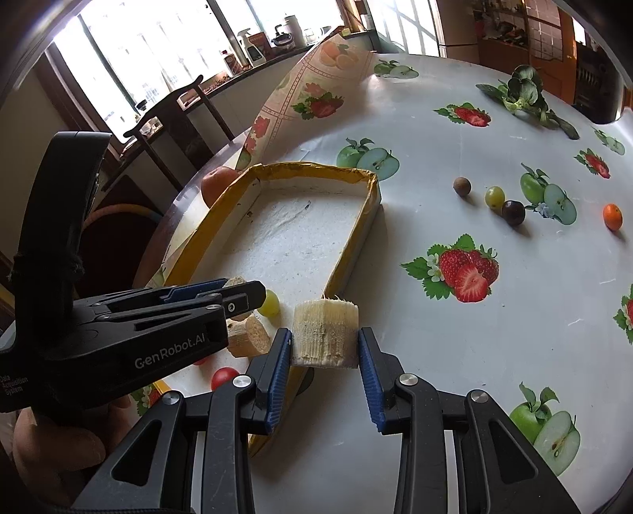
* **the surface at (351, 185) z-depth:** 0.268 m
* **the surface at (231, 111) depth value:** 0.996 m
* **est. distance the surface at (283, 315) to the yellow-rimmed white tray at (348, 247):** 0.089 m
* **the yellow-rimmed white tray at (348, 247) depth estimate:** 0.199 m
* **the surface at (215, 287) observed depth:** 0.175 m
